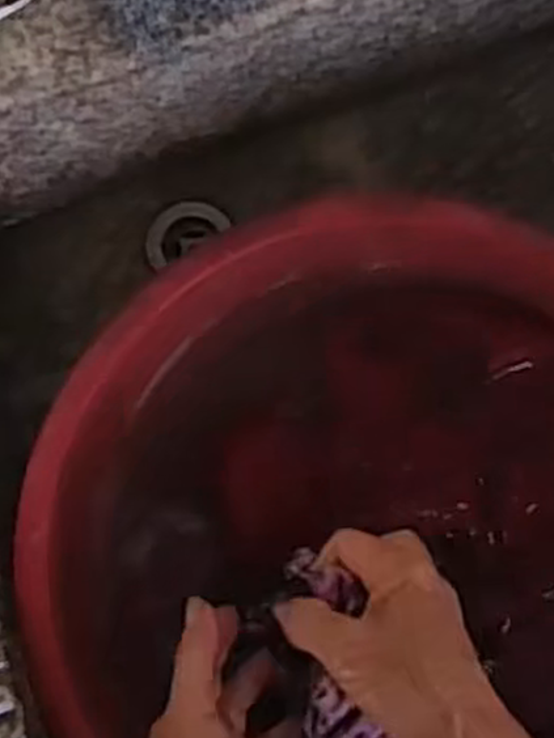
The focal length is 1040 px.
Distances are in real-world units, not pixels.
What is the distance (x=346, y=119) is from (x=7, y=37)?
268 mm

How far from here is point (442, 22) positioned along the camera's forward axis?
665mm

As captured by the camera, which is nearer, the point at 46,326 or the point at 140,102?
the point at 140,102

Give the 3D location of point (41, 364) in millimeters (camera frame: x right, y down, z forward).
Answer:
(-154, -3, 702)

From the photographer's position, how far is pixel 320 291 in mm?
591

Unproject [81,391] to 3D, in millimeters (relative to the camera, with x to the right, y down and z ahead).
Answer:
(-104, 13, 570)

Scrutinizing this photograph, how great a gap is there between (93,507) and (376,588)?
19.7 cm

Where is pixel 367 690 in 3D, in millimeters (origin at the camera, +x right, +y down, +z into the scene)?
(36, 129, 409)

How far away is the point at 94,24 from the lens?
0.518 meters

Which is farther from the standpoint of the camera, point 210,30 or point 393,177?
point 393,177

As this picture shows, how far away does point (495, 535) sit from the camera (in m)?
0.580

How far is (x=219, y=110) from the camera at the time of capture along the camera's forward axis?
0.676 metres

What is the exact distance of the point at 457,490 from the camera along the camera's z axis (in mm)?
591

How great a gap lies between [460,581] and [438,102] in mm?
326

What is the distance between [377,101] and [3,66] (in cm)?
28.5

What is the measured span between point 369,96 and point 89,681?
421mm

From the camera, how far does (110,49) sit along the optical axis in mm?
514

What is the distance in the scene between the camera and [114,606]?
0.572m

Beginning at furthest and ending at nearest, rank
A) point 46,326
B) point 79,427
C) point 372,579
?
point 46,326 → point 79,427 → point 372,579

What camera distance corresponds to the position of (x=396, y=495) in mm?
593

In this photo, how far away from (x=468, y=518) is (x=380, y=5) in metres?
0.310

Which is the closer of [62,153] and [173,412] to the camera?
[173,412]

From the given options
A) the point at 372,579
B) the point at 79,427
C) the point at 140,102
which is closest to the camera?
the point at 372,579
